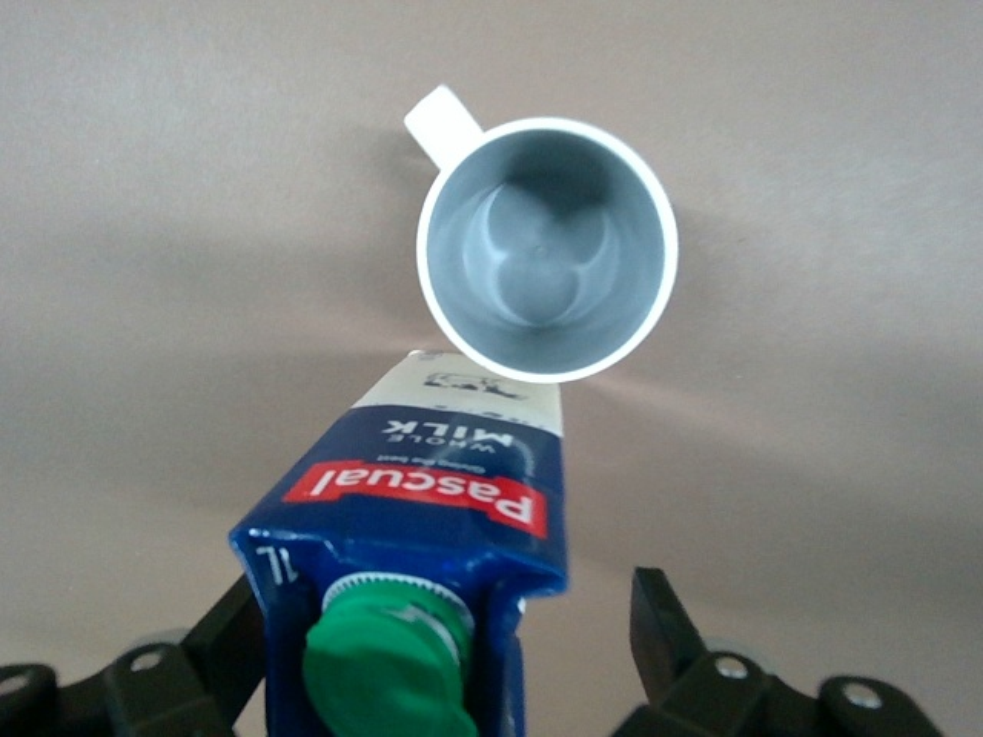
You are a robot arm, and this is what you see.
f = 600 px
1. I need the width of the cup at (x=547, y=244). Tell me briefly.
I'd say 7.8 centimeters.
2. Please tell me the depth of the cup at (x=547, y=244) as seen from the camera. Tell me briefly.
I'd say 27.6 centimeters.
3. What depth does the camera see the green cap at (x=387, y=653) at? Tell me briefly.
Roughly 10.6 centimeters.
